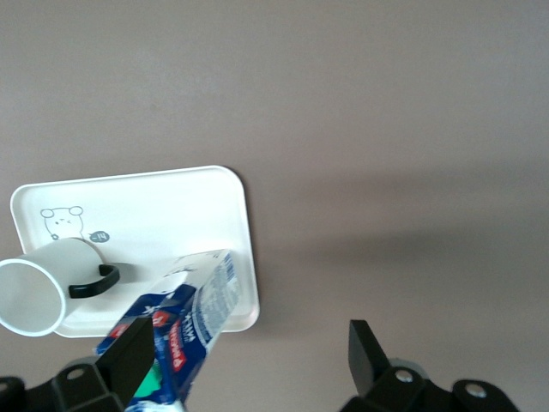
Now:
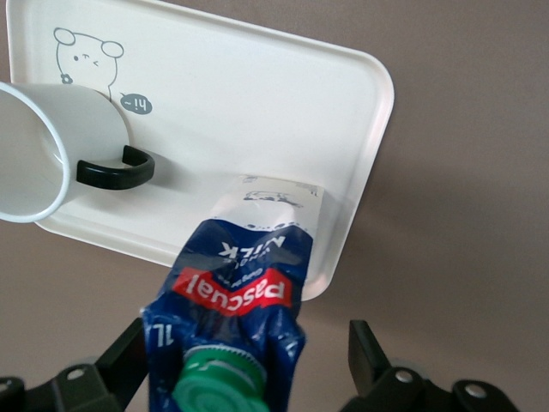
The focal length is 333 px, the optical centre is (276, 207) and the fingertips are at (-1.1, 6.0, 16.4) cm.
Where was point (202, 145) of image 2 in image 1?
[146, 248]
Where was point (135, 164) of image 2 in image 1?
[106, 274]
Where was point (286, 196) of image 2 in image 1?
[189, 266]
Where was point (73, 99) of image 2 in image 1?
[59, 249]
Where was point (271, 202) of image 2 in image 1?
[178, 274]
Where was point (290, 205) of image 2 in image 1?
[187, 272]
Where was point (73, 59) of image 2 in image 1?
[55, 224]
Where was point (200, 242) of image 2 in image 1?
[132, 310]
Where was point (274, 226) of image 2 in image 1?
[175, 287]
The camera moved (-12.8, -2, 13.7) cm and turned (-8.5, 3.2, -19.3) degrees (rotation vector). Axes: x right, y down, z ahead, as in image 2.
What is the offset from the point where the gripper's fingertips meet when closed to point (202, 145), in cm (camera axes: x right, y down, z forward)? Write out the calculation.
Same point in image 1: (146, 248)
Lens distortion: small
Without the rotation = (146, 248) rotated by (8.5, -3.2, 19.3) degrees = (126, 150)
Disparity in x = 126 − 202 = -76 px
Pixels from centre = 126 − 276 = -150 px
Depth = (focal length × move right − pixels from centre × move ahead) ÷ disparity = (333 × (-12.8) − (-150) × 13.7) ÷ (-76) = (-4262.4 − (-2055)) ÷ (-76) = -2207.4 ÷ (-76) = 29.0 cm
Right of the camera = (x − centre x) × depth ÷ focal length = (202 − 276) × 29.0 ÷ 333 = -6.4 cm
Down from the camera = (y − centre y) × depth ÷ focal length = (145 − 207) × 29.0 ÷ 333 = -5.4 cm
From the fingertips = (right, down, depth) − fingertips = (-6.4, -5.4, 29.0) − (-1.1, 6.0, 16.4) = (-5.3, -11.4, 12.6) cm
Would closing now pinch that exact spot? no
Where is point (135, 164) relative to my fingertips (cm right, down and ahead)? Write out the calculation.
Same point in image 1: (106, 274)
Lens distortion: small
Without the rotation = (106, 274) rotated by (8.5, -3.2, 19.3) degrees = (78, 162)
Disparity in x = 78 − 135 = -57 px
Pixels from centre = 78 − 276 = -198 px
Depth = (focal length × move right − pixels from centre × move ahead) ÷ disparity = (333 × (-12.8) − (-198) × 13.7) ÷ (-57) = (-4262.4 − (-2712.6)) ÷ (-57) = -1549.8 ÷ (-57) = 27.2 cm
Right of the camera = (x − centre x) × depth ÷ focal length = (135 − 276) × 27.2 ÷ 333 = -11.5 cm
Down from the camera = (y − centre y) × depth ÷ focal length = (164 − 207) × 27.2 ÷ 333 = -3.5 cm
From the fingertips = (right, down, depth) − fingertips = (-11.5, -3.5, 27.2) − (-1.1, 6.0, 16.4) = (-10.4, -9.5, 10.8) cm
Would closing now pinch that exact spot? no
